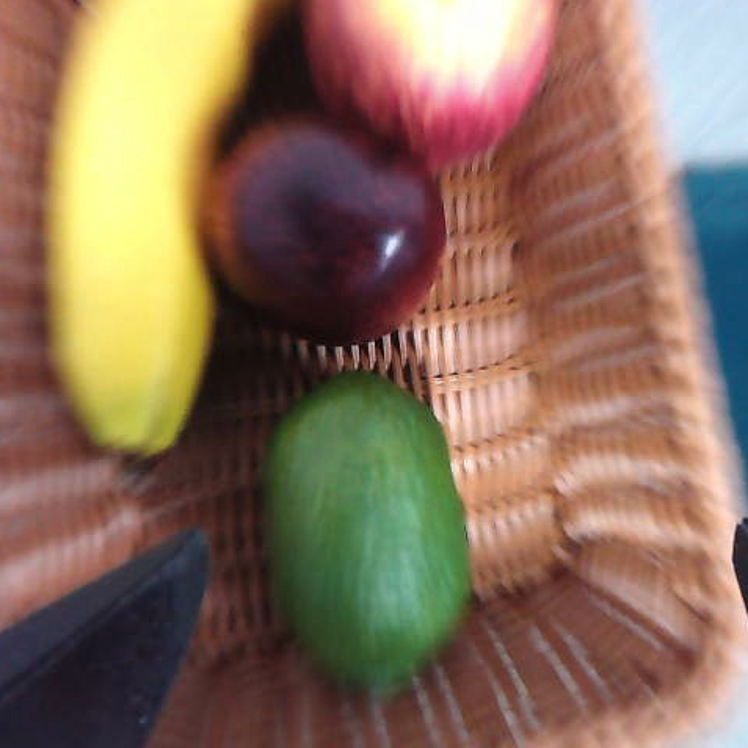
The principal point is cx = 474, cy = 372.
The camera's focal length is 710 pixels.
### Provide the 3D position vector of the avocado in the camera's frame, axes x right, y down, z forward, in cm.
(-2.6, 3.6, 17.2)

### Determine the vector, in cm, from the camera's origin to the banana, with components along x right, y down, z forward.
(-8.5, -8.2, 19.2)

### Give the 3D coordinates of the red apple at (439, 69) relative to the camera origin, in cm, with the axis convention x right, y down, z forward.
(-0.9, -7.9, 18.6)

